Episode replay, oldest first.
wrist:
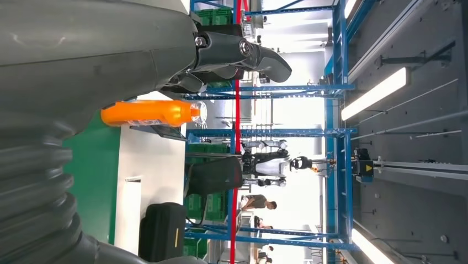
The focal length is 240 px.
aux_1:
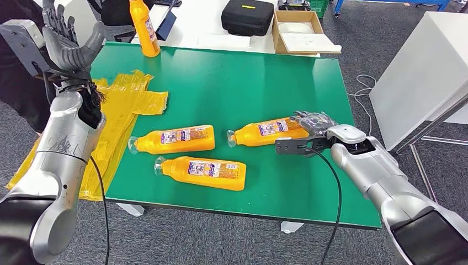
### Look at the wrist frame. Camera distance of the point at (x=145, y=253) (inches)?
roughly 38.9 inches

